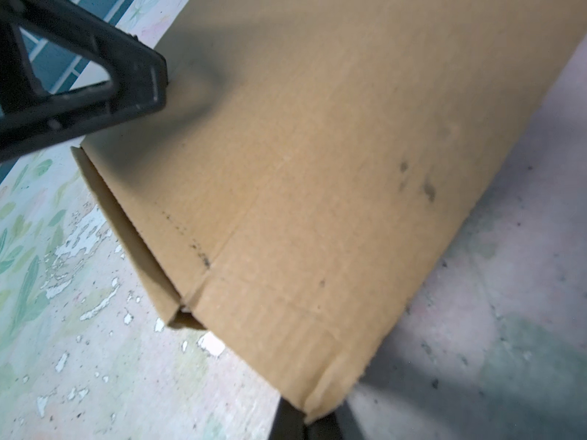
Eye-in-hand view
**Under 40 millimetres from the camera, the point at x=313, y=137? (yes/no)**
no

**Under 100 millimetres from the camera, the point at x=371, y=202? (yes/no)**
yes

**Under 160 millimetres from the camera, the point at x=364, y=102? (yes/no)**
yes

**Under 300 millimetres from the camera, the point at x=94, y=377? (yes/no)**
yes

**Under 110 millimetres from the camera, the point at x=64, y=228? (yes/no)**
no

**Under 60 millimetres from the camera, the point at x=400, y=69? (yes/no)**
no

